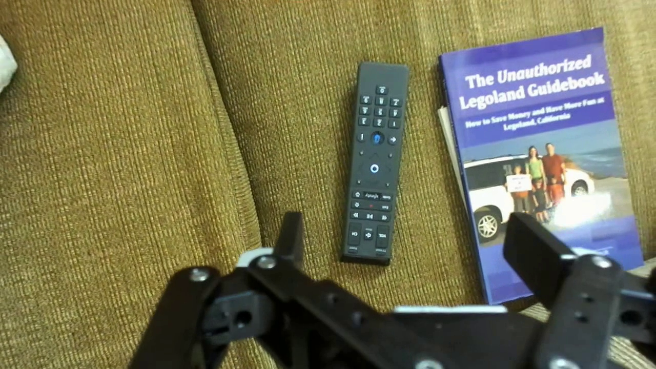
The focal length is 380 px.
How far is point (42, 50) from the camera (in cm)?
31.7
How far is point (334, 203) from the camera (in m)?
0.352
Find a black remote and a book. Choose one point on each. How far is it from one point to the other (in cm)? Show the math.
Black remote: pixel (381, 103), depth ≈ 33.1 cm
Book: pixel (527, 114), depth ≈ 35.0 cm
Difference in the image plane ≈ 13.8 cm
Depth difference = 35.0 - 33.1 = 1.9 cm
Straight-line distance = sqrt(difference in the image plane^2 + depth difference^2) = sqrt(13.8^2 + 1.9^2) = 13.9 cm
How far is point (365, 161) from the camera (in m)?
0.334
